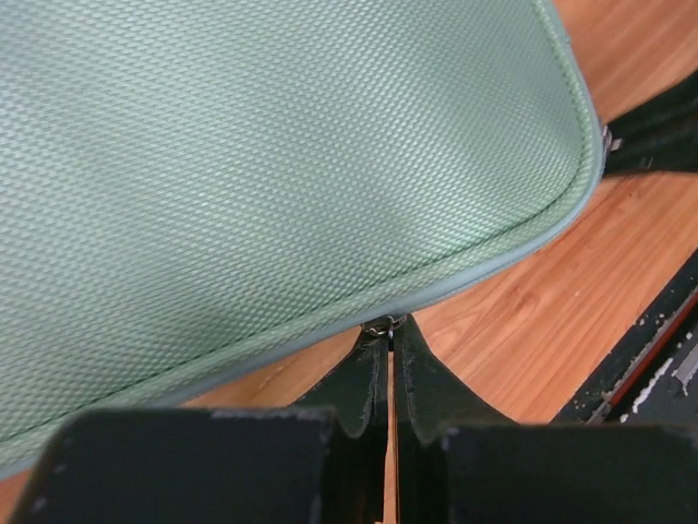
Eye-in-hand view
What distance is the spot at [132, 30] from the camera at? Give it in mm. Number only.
128
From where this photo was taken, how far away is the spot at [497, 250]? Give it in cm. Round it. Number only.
12
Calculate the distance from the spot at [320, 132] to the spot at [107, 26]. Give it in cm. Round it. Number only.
6
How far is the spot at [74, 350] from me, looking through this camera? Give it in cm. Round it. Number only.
11
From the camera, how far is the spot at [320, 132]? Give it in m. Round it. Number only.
0.13
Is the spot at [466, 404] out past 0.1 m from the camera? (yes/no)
No
